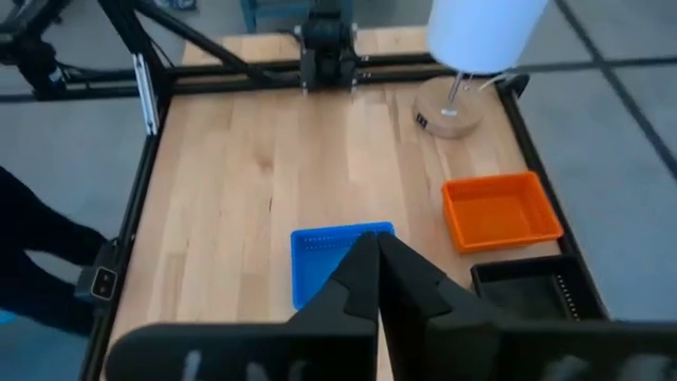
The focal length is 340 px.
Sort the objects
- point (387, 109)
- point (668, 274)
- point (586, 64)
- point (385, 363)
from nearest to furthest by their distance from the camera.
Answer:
1. point (385, 363)
2. point (387, 109)
3. point (668, 274)
4. point (586, 64)

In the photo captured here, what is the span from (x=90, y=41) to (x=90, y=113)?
63.2cm

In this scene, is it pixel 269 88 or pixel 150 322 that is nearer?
pixel 150 322

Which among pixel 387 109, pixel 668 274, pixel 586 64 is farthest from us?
pixel 586 64

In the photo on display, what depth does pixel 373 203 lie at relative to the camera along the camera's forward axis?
0.623 m

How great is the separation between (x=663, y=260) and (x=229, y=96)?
5.574 feet

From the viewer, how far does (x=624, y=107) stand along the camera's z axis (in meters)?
1.704

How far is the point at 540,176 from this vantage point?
0.635 metres

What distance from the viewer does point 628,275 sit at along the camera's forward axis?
1302 mm

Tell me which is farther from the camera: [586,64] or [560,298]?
[586,64]

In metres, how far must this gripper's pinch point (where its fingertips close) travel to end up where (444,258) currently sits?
0.502

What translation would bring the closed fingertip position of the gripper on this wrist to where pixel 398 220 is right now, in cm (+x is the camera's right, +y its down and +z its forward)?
(9.4, 3.6, 49.7)

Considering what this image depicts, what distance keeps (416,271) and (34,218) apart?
1.232 metres

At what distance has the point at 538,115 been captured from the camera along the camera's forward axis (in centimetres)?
167.9

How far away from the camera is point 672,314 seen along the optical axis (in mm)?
1234

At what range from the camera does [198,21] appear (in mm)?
2121

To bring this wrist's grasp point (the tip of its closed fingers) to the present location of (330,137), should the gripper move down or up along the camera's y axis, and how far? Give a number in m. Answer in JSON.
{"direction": "up", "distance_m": 0.127}

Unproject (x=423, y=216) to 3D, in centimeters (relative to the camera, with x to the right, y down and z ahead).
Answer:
(15.1, 4.7, 61.1)

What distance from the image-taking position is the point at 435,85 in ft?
2.374

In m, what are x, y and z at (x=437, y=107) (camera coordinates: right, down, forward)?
(0.200, -0.169, 0.694)

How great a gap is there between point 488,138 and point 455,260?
0.281m

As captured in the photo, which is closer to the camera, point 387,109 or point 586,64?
point 387,109

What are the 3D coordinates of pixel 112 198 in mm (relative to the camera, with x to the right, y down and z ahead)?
(-1043, 38, 1554)

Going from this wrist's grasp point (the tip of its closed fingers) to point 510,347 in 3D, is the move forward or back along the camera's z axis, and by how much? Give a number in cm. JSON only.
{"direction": "back", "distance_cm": 7.4}

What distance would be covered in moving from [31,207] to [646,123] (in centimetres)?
250.1

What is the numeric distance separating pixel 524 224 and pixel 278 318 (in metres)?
0.439

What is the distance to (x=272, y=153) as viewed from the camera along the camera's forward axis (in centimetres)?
67.8
